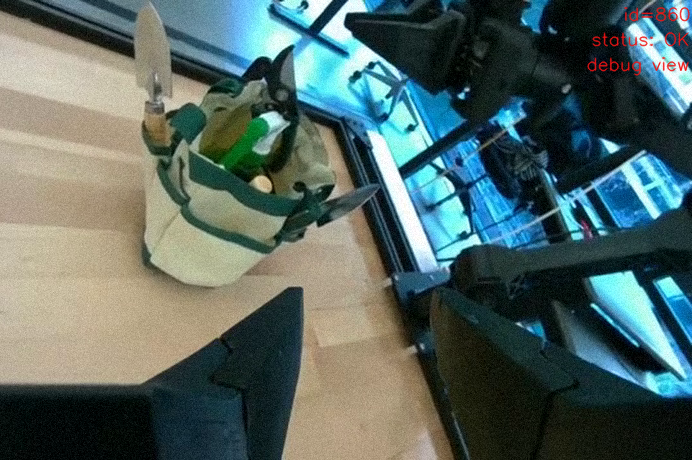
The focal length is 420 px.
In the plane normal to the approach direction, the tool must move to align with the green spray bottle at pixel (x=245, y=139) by eight centimetres left and one centimetre up.
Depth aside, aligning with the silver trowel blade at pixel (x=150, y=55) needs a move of fourteen centimetres left and seven centimetres up.
